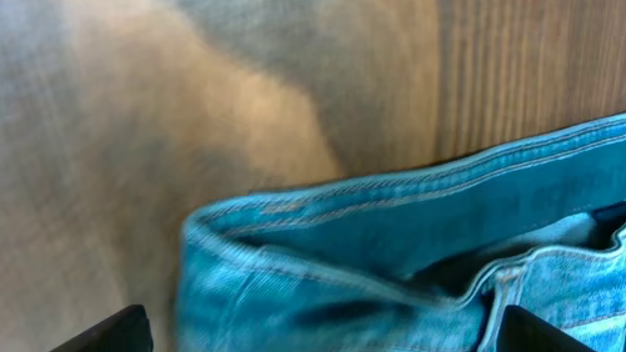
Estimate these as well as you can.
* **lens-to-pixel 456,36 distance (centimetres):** 12.5
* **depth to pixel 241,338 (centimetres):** 12.1
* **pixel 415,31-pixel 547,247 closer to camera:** pixel 415,31
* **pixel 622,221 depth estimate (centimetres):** 16.4
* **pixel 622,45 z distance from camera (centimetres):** 15.1
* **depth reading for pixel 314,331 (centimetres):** 12.7
